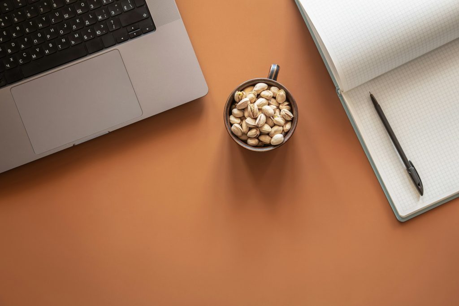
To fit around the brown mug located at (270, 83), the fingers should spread 9 cm.
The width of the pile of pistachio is 8 cm.
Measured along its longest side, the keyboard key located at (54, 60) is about 9 cm.
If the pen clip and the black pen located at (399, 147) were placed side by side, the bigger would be the black pen.
